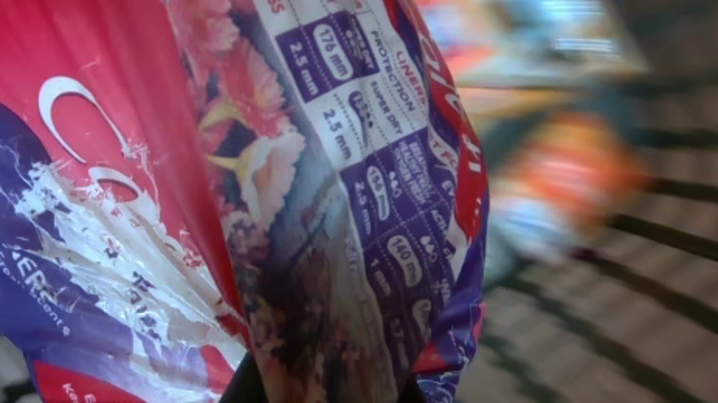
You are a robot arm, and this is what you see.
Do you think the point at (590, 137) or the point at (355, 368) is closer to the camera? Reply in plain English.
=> Looks like the point at (355, 368).
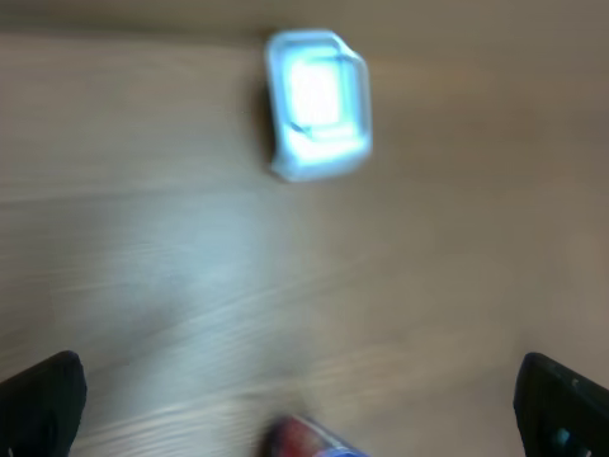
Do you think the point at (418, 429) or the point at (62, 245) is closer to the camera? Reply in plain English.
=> Looks like the point at (62, 245).
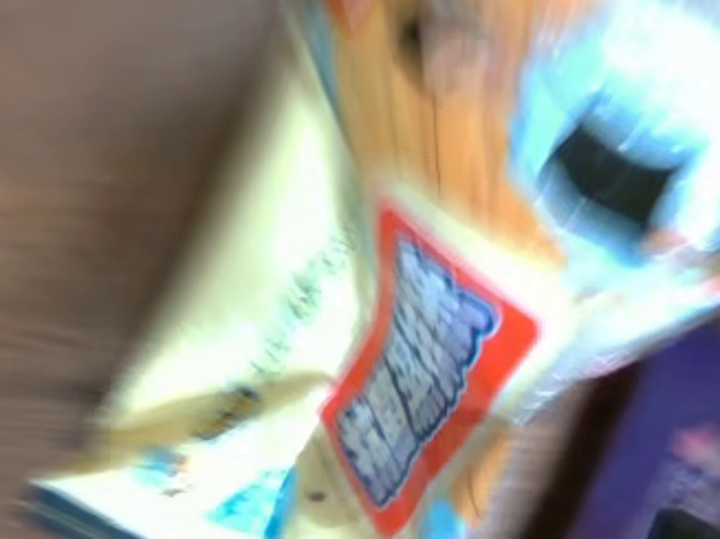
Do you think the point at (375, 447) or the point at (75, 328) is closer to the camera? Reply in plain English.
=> Looks like the point at (375, 447).
